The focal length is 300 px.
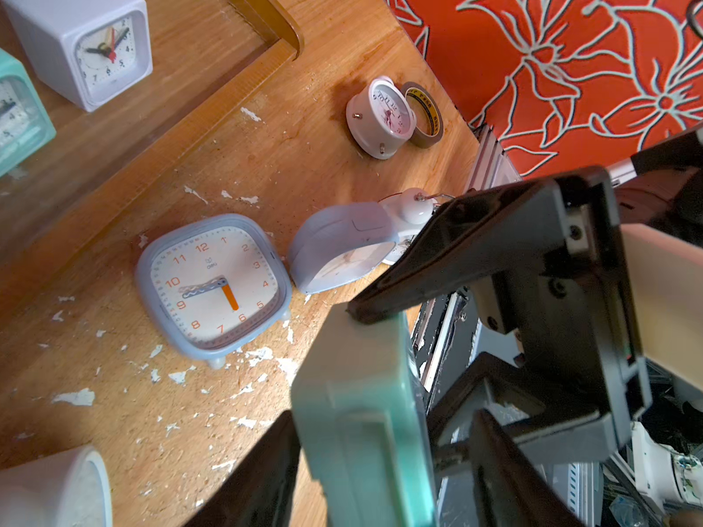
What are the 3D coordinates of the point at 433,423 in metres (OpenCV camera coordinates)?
(0.039, 0.070, 0.138)

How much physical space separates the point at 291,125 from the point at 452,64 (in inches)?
18.08

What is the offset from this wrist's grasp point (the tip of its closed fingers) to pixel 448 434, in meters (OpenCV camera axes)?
(0.035, 0.026, 0.039)

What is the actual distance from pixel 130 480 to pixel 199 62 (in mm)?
318

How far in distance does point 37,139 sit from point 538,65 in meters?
0.70

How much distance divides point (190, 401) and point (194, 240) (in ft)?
0.37

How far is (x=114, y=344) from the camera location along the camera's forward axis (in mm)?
220

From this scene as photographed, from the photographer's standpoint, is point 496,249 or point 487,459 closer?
point 487,459

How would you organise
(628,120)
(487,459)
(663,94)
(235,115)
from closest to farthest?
(487,459) < (235,115) < (663,94) < (628,120)

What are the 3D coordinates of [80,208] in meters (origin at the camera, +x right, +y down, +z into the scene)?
(-0.171, -0.033, 0.207)

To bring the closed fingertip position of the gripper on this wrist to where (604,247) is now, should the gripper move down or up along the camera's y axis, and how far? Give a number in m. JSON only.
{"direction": "up", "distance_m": 0.054}

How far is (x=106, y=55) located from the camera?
0.664 feet

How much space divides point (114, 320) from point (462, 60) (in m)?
0.69

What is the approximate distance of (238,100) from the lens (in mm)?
281

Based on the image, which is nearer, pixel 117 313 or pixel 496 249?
pixel 496 249

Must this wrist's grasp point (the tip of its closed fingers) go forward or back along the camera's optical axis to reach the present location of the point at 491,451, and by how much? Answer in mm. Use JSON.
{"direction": "back", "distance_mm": 24}

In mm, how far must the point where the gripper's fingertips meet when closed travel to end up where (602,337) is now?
89

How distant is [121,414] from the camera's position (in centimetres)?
21.4

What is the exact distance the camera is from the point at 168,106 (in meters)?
0.27

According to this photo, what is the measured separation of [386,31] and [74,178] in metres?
0.48

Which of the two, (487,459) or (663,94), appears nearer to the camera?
(487,459)

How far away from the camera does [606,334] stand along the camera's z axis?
0.10 meters

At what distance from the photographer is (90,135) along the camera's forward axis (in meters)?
0.23

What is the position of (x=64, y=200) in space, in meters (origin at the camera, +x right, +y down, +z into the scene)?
(-0.190, -0.040, 0.219)

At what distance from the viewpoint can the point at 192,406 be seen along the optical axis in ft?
0.77

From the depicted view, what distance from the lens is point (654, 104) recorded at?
474 mm

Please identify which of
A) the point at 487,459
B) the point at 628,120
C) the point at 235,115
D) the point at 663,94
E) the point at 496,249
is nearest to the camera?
the point at 487,459
